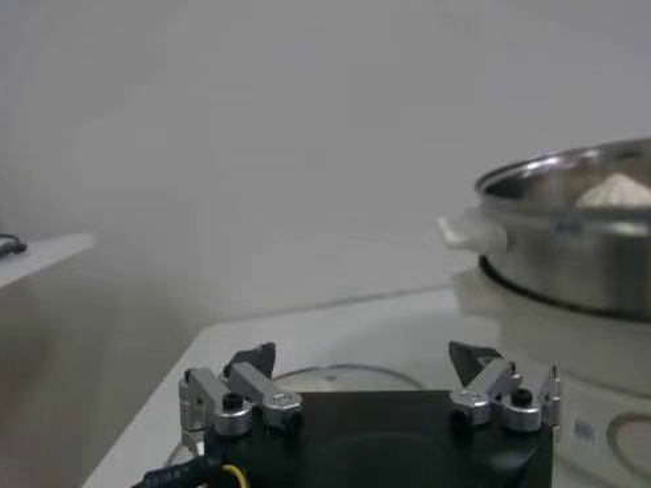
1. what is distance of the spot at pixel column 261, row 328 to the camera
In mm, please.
Approximately 718 mm.
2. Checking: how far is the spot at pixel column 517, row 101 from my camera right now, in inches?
Approximately 25.2 in.
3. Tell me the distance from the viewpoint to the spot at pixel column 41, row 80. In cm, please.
Approximately 69.6 cm.
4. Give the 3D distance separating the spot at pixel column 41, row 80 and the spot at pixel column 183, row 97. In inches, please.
Approximately 9.0 in.
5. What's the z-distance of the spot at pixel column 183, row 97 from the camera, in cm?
Approximately 68.4 cm.
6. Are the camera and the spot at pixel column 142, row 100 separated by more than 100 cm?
Nope.
